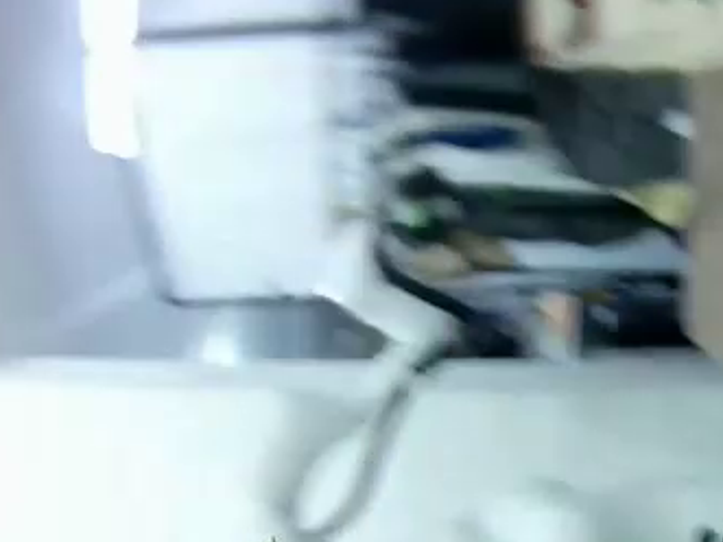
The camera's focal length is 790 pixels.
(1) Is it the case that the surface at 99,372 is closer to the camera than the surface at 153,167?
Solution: yes
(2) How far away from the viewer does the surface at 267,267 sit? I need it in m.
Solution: 2.43 m
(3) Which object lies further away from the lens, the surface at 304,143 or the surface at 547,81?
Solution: the surface at 304,143
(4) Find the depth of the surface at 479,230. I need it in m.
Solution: 1.91 m
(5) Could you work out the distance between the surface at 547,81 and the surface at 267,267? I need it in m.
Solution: 1.03 m
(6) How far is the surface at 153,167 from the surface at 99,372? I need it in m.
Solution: 0.74 m
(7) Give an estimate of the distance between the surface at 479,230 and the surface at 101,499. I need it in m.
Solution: 1.12 m
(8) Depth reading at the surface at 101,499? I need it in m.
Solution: 1.76 m
